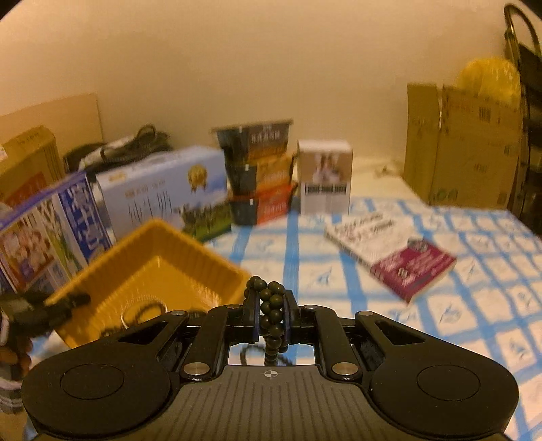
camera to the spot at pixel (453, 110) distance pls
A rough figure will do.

53 cm.

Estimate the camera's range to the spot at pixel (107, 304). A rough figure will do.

Looks like 35 cm.

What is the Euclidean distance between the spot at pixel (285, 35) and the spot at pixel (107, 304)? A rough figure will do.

Around 118 cm.

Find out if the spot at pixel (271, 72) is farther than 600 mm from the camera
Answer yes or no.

Yes

